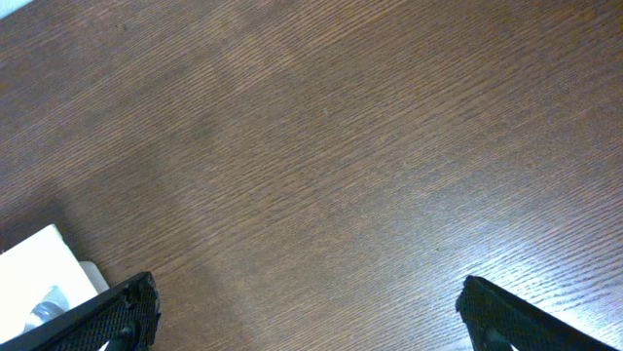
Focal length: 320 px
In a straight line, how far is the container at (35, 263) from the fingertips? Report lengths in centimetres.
The gap is 20.9 centimetres.
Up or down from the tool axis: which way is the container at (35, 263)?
Go down.
